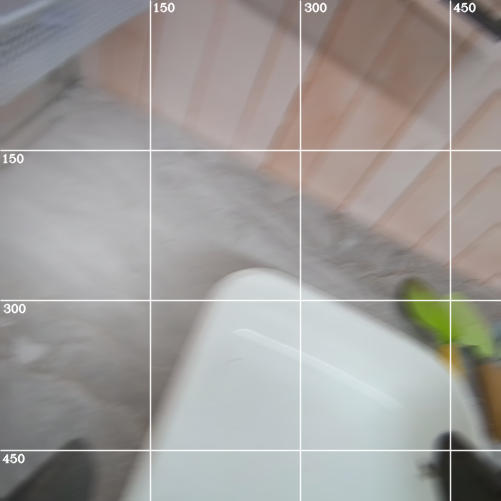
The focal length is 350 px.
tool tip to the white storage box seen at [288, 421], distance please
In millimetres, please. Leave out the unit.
207
